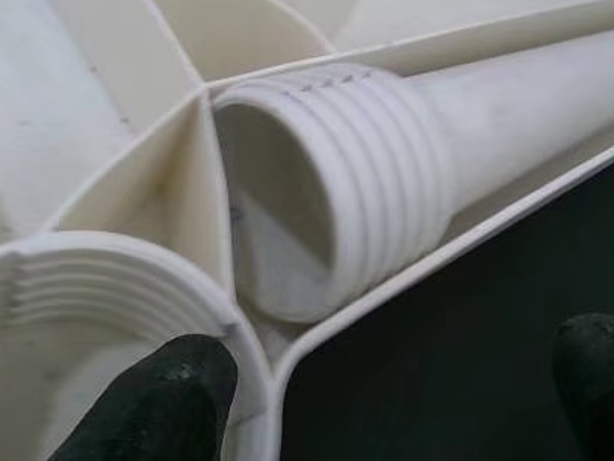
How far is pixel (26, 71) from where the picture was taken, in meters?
Approximately 0.151 m
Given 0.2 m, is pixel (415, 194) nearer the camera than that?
Yep
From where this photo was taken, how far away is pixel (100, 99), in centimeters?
Approximately 15.2 cm
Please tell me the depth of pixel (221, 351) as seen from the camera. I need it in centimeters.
Approximately 9.6 cm
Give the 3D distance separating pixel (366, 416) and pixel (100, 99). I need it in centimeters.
Approximately 10.4 cm
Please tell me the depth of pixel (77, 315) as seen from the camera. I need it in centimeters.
Approximately 11.9 cm
